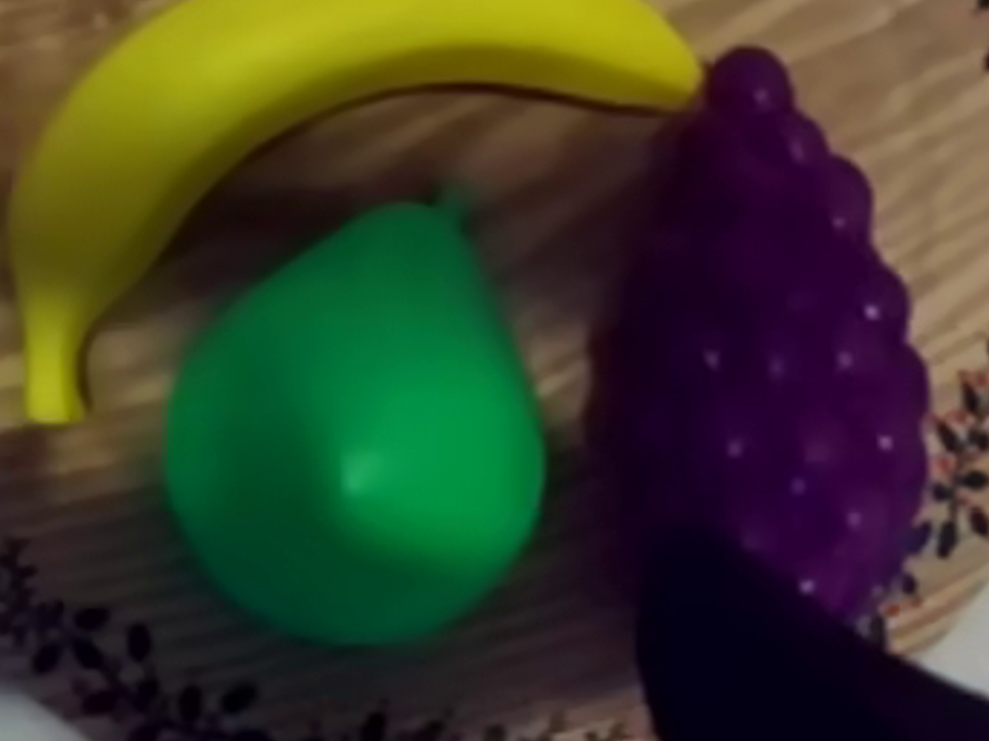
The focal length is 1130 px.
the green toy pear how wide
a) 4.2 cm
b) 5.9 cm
b
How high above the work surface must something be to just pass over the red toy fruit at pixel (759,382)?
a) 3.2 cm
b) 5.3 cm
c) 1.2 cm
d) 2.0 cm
b
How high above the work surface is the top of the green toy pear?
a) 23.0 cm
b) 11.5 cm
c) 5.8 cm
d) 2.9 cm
c
